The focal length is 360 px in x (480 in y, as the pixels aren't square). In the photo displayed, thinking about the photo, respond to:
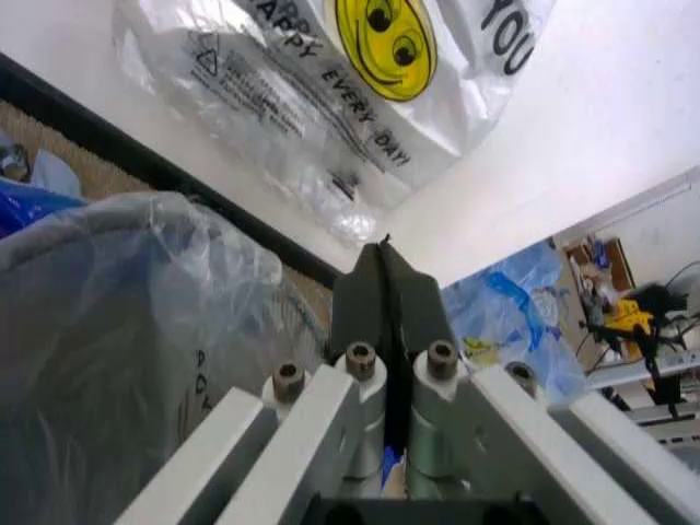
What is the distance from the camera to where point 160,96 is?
31.3 cm

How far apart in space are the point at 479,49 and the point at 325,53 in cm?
13.9

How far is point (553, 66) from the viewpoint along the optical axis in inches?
15.92

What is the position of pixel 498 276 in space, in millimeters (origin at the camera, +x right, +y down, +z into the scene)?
(379, 18, 902)

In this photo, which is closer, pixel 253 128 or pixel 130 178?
pixel 253 128

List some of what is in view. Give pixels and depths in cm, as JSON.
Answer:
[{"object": "garbage bag", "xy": [361, 76], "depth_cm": 32.2}]

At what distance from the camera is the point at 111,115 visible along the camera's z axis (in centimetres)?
43.1

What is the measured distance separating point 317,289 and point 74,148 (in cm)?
42.7

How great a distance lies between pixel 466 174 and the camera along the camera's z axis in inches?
20.76

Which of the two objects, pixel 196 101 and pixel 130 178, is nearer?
pixel 196 101

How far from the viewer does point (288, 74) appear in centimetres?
32.1

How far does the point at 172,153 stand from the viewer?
0.479 m

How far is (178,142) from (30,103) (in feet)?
0.514

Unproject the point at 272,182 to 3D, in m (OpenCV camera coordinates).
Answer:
(-0.086, -0.071, 0.399)

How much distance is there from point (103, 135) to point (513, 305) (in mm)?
867

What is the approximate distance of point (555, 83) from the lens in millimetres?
422

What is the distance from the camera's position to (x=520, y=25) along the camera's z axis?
12.45 inches

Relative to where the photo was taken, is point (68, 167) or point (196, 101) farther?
point (68, 167)
